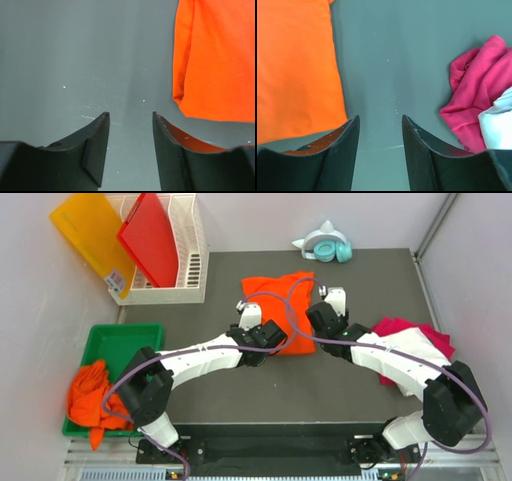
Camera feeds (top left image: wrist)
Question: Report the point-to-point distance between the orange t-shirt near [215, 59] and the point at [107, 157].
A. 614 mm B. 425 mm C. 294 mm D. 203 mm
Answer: D. 203 mm

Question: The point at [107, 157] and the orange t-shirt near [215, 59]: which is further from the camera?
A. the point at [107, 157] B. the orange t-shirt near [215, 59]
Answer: A. the point at [107, 157]

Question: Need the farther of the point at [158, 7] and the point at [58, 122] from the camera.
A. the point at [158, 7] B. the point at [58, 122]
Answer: B. the point at [58, 122]

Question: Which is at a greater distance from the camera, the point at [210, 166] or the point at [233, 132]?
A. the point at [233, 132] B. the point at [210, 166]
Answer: A. the point at [233, 132]

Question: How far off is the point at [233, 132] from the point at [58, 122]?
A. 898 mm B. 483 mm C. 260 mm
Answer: C. 260 mm

